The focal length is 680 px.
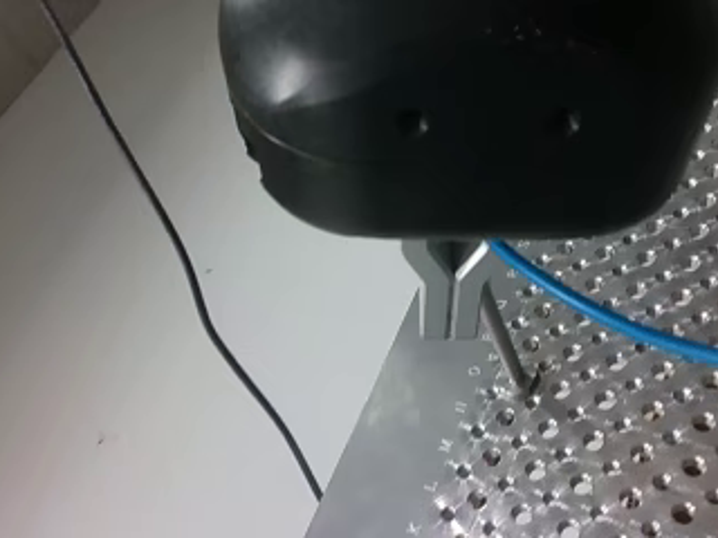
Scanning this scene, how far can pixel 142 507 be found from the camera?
1.198 metres

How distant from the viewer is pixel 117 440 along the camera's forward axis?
1.312 meters

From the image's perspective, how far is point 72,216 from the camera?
72.69 inches

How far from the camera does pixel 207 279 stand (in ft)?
4.894

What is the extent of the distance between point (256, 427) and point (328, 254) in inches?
15.00

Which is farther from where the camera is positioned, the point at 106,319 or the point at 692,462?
the point at 106,319

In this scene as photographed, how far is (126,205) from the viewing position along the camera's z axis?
1783 millimetres

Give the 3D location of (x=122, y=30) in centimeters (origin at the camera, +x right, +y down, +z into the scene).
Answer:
(-81.3, -82.3, 244.3)

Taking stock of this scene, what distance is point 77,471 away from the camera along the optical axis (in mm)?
1304

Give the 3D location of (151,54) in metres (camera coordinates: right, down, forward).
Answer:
(-0.658, -0.682, 2.249)

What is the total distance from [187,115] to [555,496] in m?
1.821

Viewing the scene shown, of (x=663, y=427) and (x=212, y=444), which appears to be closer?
(x=663, y=427)

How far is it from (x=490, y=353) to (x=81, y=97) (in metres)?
2.214

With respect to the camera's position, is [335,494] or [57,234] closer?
[335,494]

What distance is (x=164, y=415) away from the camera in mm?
1307

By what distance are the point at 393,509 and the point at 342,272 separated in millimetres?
1059

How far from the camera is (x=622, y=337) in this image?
1.018ft

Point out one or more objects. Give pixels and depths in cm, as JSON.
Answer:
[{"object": "thin post", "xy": [505, 346], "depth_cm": 28.7}]
